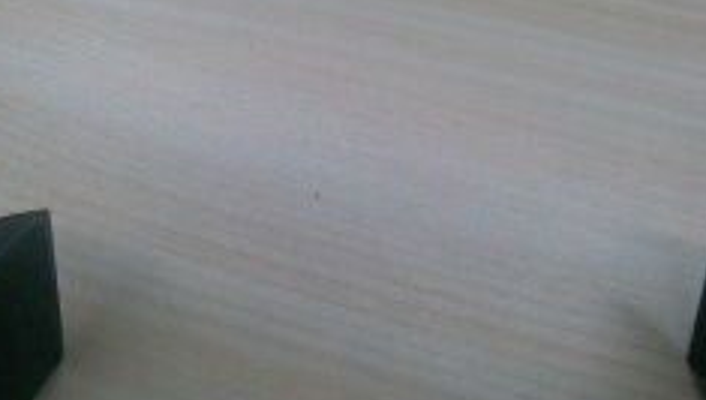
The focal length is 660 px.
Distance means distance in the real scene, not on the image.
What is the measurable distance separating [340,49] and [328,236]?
3.8 cm

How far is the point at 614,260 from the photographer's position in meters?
0.108

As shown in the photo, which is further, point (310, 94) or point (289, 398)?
point (310, 94)

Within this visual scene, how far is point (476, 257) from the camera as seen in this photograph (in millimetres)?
107

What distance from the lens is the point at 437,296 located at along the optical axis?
0.340 feet

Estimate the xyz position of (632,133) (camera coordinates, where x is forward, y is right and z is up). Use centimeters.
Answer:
(11.8, 4.9, 1.2)

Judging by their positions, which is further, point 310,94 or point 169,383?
point 310,94

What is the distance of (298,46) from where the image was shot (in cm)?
12.3

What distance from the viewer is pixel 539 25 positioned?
12.7 cm

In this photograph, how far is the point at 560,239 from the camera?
109 mm

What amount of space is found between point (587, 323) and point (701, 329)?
15mm

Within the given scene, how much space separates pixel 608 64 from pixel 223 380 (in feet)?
0.292

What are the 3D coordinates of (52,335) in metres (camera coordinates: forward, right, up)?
(0.081, -0.038, -0.017)

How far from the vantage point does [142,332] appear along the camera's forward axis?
0.323 ft

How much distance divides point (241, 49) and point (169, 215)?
0.117 feet

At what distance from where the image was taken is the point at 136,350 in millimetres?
97

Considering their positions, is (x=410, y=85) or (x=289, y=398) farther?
(x=410, y=85)

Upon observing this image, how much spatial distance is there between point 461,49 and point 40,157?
0.259 ft

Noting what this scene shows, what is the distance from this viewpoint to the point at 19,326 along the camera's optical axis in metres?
0.069

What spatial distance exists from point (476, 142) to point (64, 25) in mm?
81

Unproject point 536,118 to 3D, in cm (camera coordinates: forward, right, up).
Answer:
(11.8, 3.2, 1.5)
